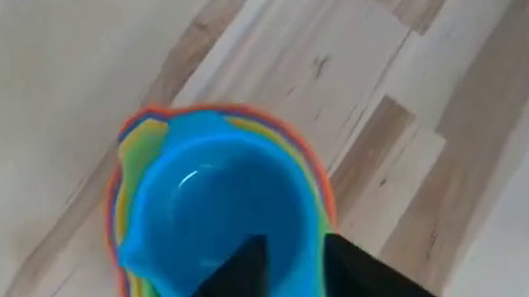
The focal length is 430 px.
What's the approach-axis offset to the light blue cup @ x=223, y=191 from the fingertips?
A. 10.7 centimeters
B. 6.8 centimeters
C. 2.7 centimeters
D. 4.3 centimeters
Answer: D. 4.3 centimeters
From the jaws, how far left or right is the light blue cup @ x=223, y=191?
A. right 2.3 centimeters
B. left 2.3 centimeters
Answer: B. left 2.3 centimeters
